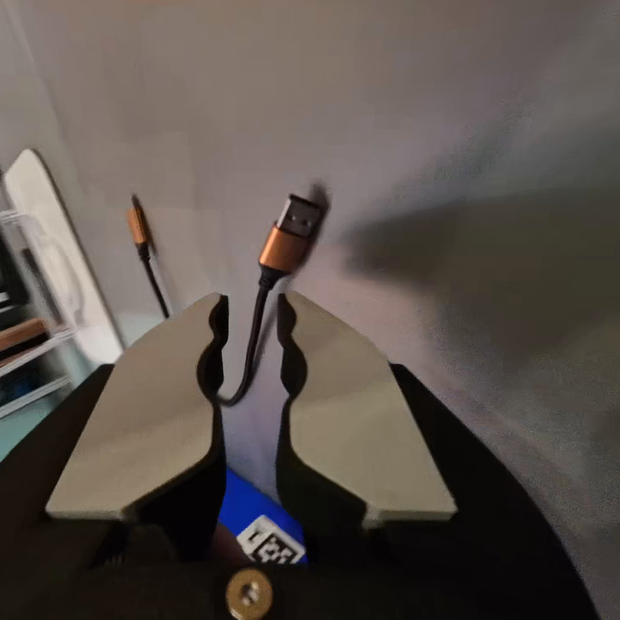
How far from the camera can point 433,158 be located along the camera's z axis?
0.112 m

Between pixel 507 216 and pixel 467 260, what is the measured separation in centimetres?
1.5

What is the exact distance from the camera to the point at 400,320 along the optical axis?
0.460ft

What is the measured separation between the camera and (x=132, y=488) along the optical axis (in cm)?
6.0

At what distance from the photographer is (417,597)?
0.050 meters

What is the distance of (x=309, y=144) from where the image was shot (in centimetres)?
13.4

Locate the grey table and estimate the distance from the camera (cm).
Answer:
(439, 93), 10.5 cm

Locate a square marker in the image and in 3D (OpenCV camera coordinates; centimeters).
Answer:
[265,519], at (-3.1, 14.4, 25.4)

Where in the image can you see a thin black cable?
[253, 346]

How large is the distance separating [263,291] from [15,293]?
1903 mm

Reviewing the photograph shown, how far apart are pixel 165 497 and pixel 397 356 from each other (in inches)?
4.09

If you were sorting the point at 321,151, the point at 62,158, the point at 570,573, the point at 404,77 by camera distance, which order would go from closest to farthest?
the point at 570,573 → the point at 404,77 → the point at 321,151 → the point at 62,158

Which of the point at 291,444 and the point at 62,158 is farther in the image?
the point at 62,158

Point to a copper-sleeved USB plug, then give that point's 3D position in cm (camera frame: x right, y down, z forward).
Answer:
(293, 234), at (-0.7, -2.7, 14.4)

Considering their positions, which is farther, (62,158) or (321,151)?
(62,158)

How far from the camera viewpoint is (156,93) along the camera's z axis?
0.173 metres

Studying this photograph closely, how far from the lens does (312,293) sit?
0.531 ft

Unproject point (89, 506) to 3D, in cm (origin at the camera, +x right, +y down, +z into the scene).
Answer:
(-3.6, 3.2, 5.7)

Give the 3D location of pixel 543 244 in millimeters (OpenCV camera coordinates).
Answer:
(56, -16, 105)

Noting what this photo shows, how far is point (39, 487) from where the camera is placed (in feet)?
0.190

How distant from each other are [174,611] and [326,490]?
0.098 feet
